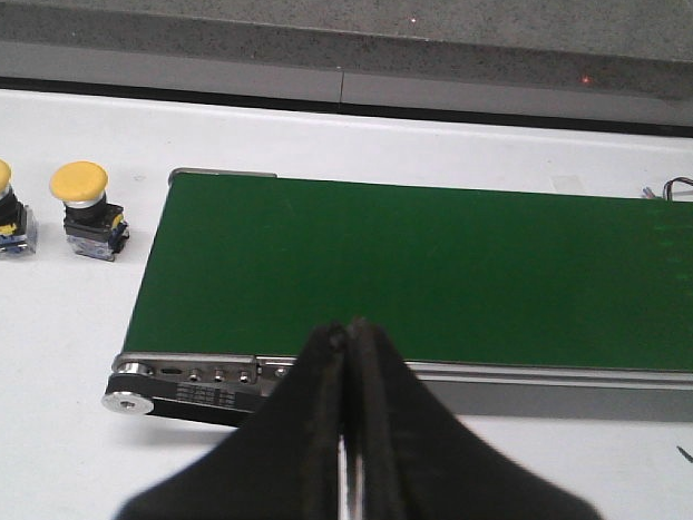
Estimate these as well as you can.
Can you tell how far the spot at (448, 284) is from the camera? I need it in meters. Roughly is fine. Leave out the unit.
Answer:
0.36
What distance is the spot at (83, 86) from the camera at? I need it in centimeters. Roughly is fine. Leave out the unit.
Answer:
56
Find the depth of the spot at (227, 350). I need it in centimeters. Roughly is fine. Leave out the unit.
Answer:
32
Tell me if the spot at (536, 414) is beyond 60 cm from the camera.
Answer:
no
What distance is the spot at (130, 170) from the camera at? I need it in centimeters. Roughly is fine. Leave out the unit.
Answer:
50
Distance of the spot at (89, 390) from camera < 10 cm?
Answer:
no
